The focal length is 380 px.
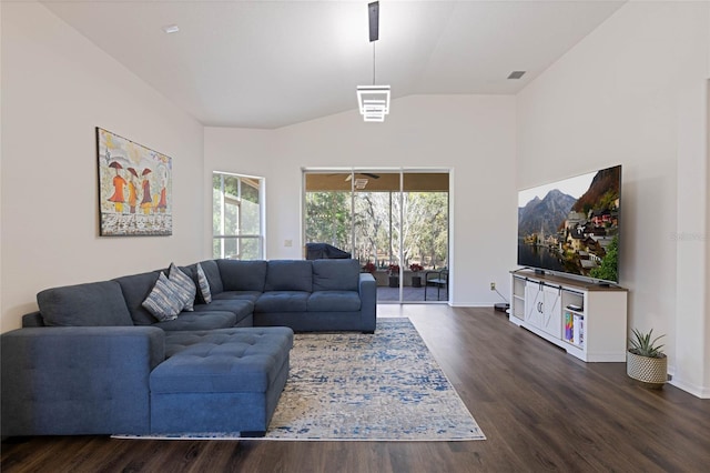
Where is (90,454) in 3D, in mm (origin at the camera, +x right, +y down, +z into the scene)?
(-1439, 1186, 2066)

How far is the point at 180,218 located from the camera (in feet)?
15.9

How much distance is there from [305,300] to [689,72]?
13.6 feet

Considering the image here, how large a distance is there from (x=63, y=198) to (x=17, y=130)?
0.57 metres

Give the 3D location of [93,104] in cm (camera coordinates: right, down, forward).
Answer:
(-219, -110, 318)

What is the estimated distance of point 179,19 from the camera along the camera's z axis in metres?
3.10

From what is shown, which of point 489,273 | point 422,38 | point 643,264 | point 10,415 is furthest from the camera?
point 489,273

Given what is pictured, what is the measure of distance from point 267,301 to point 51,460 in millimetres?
2543

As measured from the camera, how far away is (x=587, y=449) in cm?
213

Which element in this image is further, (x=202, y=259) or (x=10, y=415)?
(x=202, y=259)

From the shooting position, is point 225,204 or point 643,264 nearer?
point 643,264

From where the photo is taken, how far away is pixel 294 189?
21.2 feet

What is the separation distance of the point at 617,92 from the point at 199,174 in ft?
17.3

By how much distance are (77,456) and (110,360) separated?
1.66 feet

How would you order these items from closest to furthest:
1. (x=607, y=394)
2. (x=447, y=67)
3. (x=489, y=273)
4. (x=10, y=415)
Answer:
(x=10, y=415), (x=607, y=394), (x=447, y=67), (x=489, y=273)

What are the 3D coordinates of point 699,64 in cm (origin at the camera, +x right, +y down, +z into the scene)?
(269, -134, 297)

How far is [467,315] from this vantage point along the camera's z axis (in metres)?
5.68

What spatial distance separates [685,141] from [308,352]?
145 inches

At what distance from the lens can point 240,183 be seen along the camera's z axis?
6.12m

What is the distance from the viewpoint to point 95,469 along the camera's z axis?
1940 millimetres

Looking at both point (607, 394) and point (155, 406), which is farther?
point (607, 394)

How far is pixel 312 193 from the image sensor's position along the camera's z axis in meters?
6.66

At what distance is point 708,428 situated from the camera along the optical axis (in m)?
2.38
